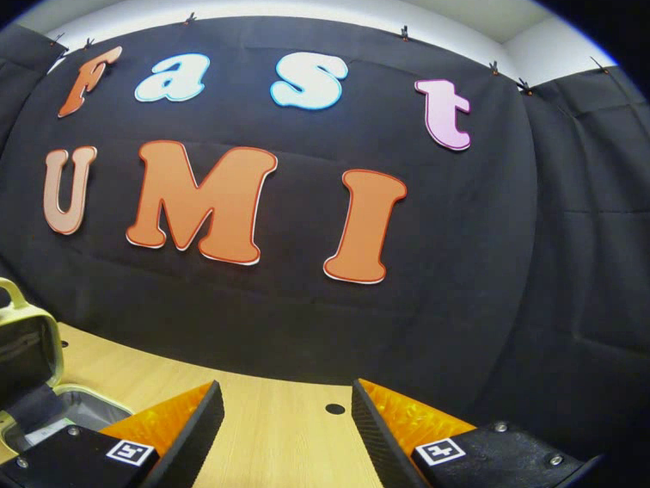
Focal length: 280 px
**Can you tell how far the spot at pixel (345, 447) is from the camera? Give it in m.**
0.430 m.

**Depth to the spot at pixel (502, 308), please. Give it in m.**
0.719 m.

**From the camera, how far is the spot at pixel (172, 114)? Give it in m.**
0.562 m.

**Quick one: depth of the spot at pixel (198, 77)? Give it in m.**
0.565 m.

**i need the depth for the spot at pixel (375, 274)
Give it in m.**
0.666 m.

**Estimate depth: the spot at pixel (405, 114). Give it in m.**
0.629 m.

